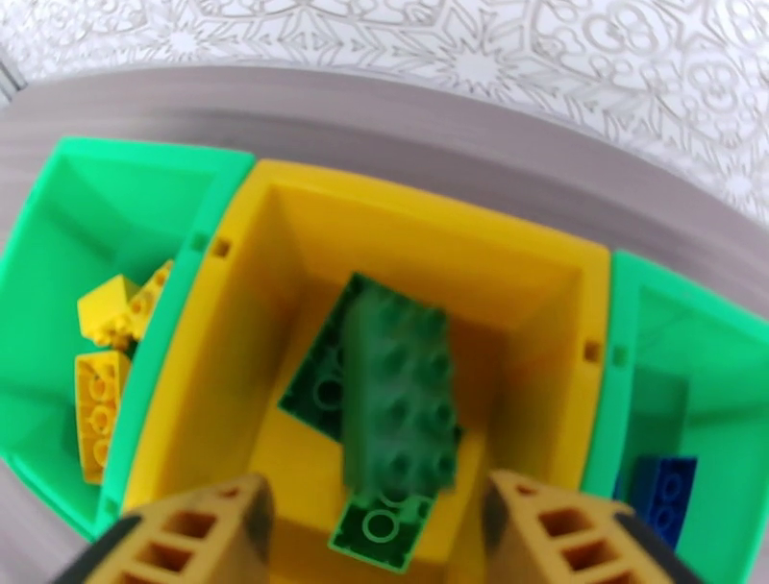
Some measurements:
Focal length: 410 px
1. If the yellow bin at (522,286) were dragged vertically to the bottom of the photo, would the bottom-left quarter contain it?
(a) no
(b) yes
(a) no
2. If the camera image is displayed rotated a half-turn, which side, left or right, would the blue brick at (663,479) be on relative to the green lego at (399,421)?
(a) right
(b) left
(b) left
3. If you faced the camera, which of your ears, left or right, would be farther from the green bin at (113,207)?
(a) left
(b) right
(a) left
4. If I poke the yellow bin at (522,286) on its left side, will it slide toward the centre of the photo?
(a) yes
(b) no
(b) no
